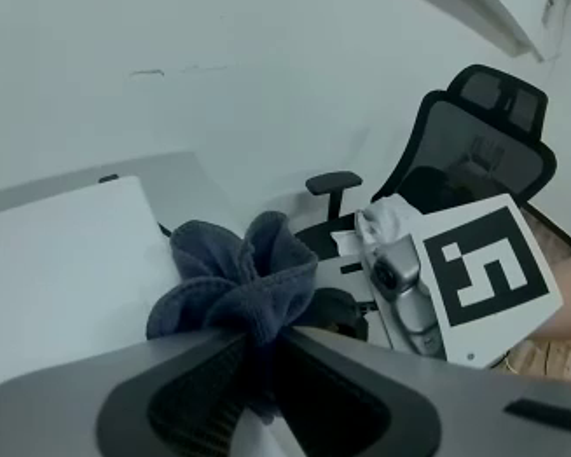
how far away is point [301, 295] from the camera in this shot
(in m) No need to be exact. Return JSON.

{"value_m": 0.11}

how far away is point [262, 95] from the camera in this shot
(in m) No need to be exact. Return JSON.

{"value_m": 0.69}

how far away is point [123, 135] from the camera in this shot
(in m) No need to be exact. Return JSON.

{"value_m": 0.55}

how far away is point [74, 161] from the camera in this shot
(in m) No need to be exact. Return JSON.

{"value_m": 0.52}

